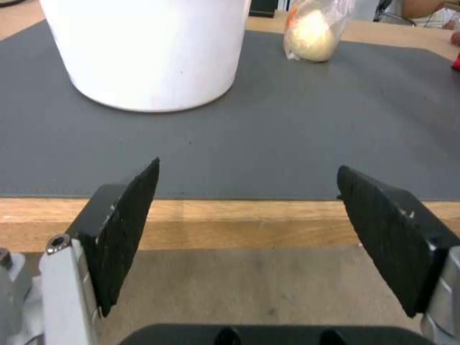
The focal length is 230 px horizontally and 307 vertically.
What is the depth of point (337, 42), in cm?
37.4
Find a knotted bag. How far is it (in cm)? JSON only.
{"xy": [311, 35], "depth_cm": 35.8}
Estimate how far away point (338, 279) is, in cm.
103.2
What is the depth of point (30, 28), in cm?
34.6
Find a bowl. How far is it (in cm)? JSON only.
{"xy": [144, 48], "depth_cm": 18.2}
